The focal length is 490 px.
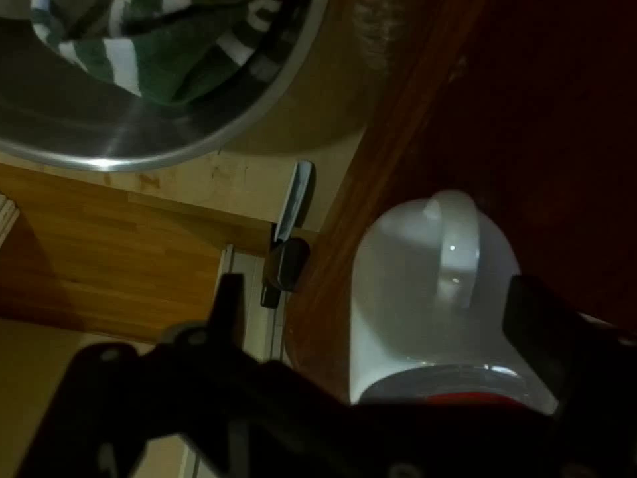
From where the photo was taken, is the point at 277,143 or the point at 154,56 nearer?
the point at 154,56

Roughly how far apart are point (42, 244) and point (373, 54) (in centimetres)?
205.1

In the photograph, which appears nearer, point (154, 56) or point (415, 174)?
point (154, 56)

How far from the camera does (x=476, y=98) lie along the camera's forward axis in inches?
8.36

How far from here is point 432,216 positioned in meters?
0.219

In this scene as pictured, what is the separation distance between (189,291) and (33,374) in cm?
92.0

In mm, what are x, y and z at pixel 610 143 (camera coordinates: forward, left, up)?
(226, -128, 42)

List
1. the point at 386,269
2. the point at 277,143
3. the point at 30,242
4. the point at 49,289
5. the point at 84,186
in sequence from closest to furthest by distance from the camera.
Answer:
the point at 386,269
the point at 277,143
the point at 84,186
the point at 30,242
the point at 49,289

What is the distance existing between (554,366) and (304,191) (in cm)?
33.2

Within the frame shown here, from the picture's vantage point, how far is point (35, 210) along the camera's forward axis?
5.953 feet

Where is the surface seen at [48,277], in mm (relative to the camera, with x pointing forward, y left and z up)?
(2150, 1241, -178)

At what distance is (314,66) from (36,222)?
1.877 m

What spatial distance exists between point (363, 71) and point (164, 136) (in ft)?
0.541

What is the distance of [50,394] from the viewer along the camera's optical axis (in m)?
2.256

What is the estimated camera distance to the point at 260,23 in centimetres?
25.1

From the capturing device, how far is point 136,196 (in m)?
1.747

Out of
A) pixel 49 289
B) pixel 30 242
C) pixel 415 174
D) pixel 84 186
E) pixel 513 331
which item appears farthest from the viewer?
pixel 49 289

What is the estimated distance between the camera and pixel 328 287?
0.325 metres

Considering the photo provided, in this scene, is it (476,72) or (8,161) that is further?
(8,161)

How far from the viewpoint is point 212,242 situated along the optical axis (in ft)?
6.361

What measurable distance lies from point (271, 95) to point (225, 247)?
1.763 meters

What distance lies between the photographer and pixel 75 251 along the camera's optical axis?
6.573ft

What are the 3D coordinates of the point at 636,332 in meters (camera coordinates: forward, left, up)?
(0.332, -0.205, -0.061)
